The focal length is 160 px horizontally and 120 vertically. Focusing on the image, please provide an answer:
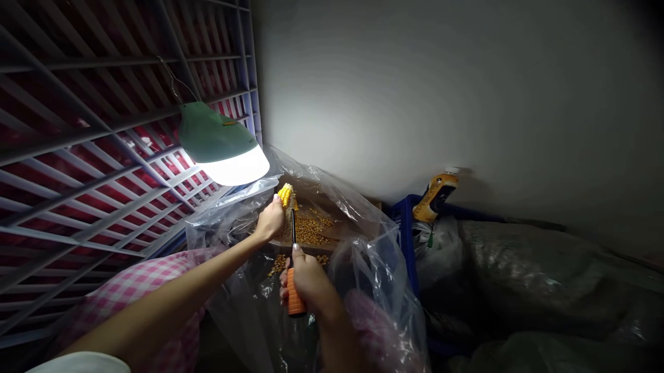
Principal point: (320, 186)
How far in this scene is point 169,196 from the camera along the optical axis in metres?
0.280

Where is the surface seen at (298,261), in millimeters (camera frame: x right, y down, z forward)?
(-33, 149, 243)

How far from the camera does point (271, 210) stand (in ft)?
1.077

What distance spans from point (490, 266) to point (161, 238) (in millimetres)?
726

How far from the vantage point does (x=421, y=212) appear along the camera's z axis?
0.484 metres

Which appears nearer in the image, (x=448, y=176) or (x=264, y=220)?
(x=264, y=220)

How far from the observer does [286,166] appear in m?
0.594

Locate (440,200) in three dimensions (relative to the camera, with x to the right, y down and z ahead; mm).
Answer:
(336, 55, 459)

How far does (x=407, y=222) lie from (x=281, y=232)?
35.9cm

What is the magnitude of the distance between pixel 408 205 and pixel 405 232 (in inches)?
4.86

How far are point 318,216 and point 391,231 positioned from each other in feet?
1.425

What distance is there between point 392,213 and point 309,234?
0.352m

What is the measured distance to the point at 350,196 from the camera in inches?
18.74

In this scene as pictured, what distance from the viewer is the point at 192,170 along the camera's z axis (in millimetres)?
285

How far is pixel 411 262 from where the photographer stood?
14.92 inches

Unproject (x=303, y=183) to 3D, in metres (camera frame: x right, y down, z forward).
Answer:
(-0.065, -0.012, 0.605)

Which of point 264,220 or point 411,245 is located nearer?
point 264,220

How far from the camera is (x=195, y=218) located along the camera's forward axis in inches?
11.40

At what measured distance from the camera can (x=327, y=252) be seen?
477 millimetres

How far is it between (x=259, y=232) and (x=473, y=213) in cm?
70.4
